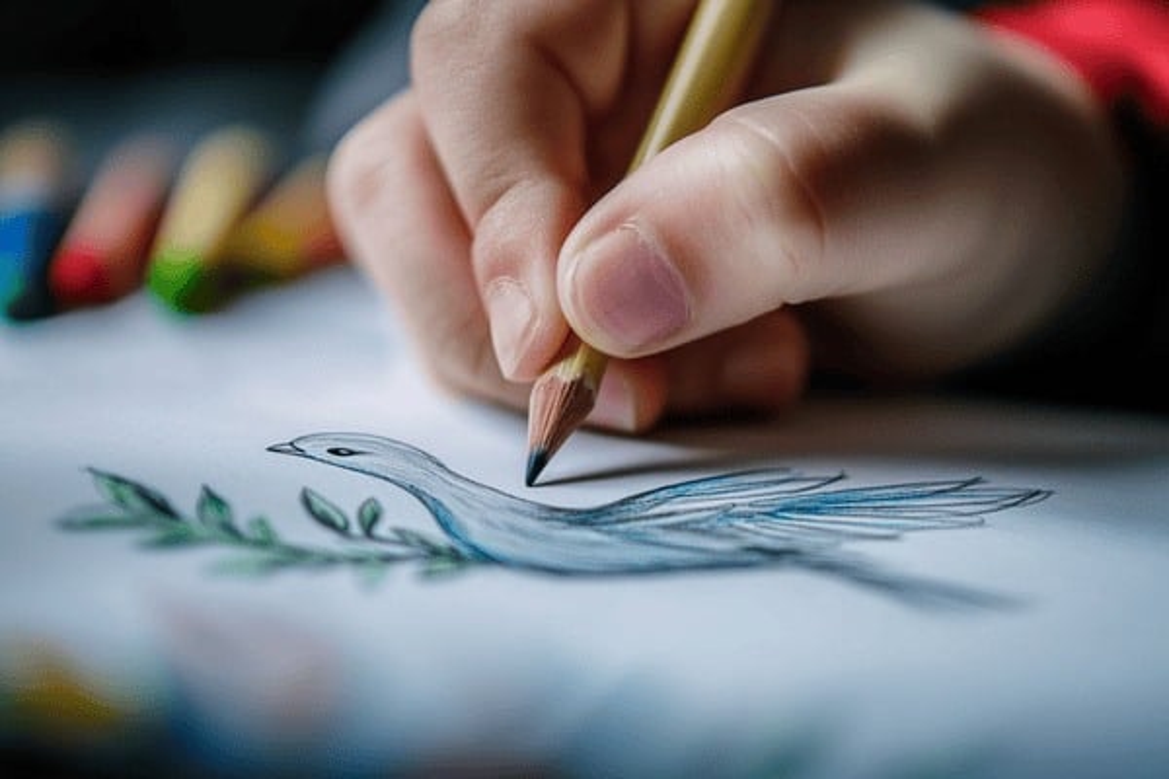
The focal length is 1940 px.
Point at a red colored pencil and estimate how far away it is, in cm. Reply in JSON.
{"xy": [113, 224], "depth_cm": 31.1}
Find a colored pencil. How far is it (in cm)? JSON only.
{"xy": [207, 217], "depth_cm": 32.1}
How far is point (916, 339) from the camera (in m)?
0.246
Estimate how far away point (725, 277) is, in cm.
20.1
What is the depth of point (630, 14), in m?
0.242
